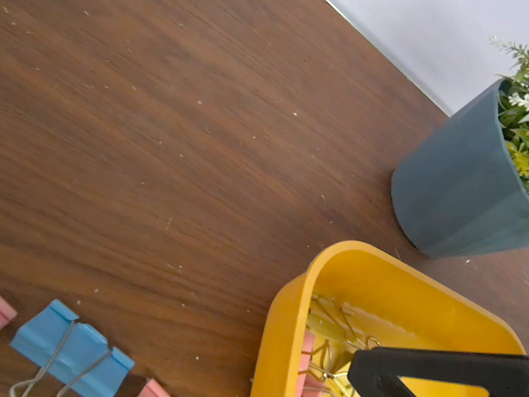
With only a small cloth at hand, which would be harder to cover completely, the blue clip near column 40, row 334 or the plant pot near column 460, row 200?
the plant pot
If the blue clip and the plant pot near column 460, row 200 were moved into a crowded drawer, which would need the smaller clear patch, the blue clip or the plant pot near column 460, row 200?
the blue clip
